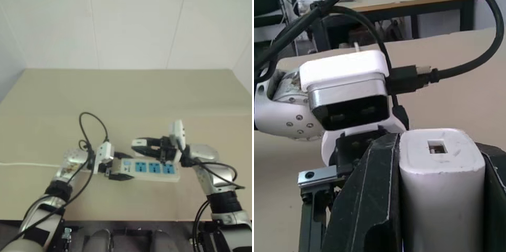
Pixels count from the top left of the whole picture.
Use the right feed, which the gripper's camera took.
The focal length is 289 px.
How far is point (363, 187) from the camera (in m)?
0.07
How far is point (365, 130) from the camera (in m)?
0.21
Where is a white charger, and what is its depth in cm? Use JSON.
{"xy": [441, 185], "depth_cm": 6.9}
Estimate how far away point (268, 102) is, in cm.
25.5
